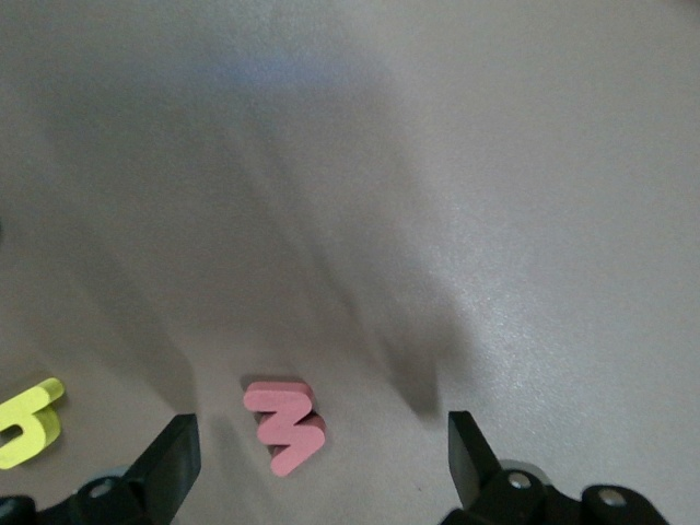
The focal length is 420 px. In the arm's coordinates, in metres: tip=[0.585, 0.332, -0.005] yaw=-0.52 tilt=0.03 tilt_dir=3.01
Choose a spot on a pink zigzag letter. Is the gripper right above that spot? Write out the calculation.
Pink zigzag letter: at (298, 440)
Going straight down, the gripper lands at: (324, 418)
Error right in the picture ≈ -0.009 m
Error up in the picture ≈ -0.004 m
Picture right, in the arm's axes = (cos(yaw), sin(yaw)) = (cos(-0.52), sin(-0.52)) = (0.868, -0.497)
Picture up, in the arm's axes = (-sin(yaw), cos(yaw)) = (0.497, 0.868)
Move = error right × picture right + error up × picture up = -0.009 × (0.868, -0.497) + (-0.004) × (0.497, 0.868) = (-0.010, 0.001) m
Target = tip + move = (0.585, 0.332) + (-0.010, 0.001) = (0.575, 0.333) m
Distance to move = √((-0.010)² + 0.001²) = 0.010 m
Lined up (within 0.02 m)? 0.010 < 0.02, so yes
